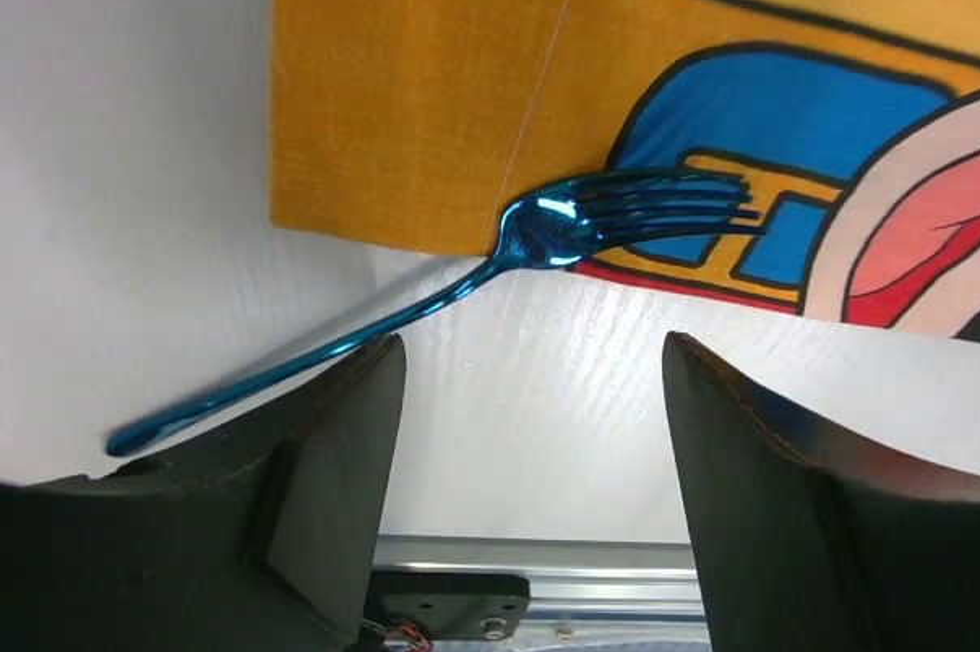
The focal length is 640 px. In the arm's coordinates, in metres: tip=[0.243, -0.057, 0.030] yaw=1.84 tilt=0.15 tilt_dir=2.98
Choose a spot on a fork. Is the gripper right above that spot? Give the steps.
Fork: pixel (575, 218)
Where the gripper would land: (527, 293)
Error right in the picture ≈ 0.012 m
Error up in the picture ≈ 0.027 m
Picture right, in the arm's axes = (cos(yaw), sin(yaw)) = (cos(1.84), sin(1.84)) = (-0.266, 0.964)
Picture up, in the arm's axes = (-sin(yaw), cos(yaw)) = (-0.964, -0.266)
Move = error right · picture right + error up · picture up = 0.012 · (-0.266, 0.964) + 0.027 · (-0.964, -0.266) = (-0.029, 0.004) m
Target = tip + move = (0.243, -0.057) + (-0.029, 0.004) = (0.214, -0.053) m
Distance to move = √((-0.029)² + 0.004²) = 0.029 m
Lined up (within 0.02 m)? 0.029 ≥ 0.02, so no
